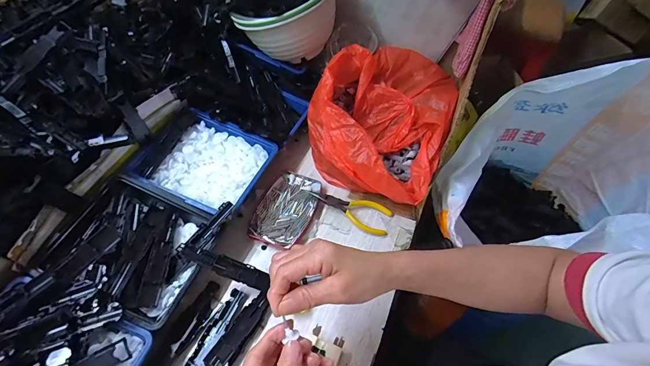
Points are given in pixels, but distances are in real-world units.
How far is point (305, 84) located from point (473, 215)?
0.51 meters

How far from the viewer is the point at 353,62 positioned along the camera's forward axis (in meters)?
0.50

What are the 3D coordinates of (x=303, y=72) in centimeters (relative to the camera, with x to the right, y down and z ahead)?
(-3.5, -18.5, 54.9)

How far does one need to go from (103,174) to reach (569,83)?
2.172ft

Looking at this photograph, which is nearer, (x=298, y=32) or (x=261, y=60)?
(x=298, y=32)

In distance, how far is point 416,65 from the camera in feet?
1.81

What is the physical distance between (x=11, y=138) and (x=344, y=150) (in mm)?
388

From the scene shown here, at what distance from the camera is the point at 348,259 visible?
277mm

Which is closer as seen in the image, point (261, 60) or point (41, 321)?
point (41, 321)

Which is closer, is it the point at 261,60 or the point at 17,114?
the point at 17,114

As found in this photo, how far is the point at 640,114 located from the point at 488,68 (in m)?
0.62

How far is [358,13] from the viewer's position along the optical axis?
55.3cm

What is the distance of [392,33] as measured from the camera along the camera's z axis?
0.57 meters

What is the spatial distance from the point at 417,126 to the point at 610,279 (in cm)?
29.3

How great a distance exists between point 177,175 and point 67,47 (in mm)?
209

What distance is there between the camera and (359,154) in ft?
1.46

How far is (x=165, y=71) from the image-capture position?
50.4 centimetres

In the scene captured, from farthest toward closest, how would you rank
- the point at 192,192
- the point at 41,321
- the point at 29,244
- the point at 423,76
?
the point at 423,76
the point at 192,192
the point at 29,244
the point at 41,321

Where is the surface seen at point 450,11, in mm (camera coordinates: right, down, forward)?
(189, -258, 492)

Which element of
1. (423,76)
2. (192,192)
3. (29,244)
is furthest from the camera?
(423,76)

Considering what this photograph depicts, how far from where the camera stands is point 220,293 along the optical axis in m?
0.42

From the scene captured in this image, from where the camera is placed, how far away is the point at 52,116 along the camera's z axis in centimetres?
39.6

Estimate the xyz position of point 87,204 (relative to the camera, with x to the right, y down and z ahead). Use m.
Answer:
(-0.296, 0.026, 0.407)
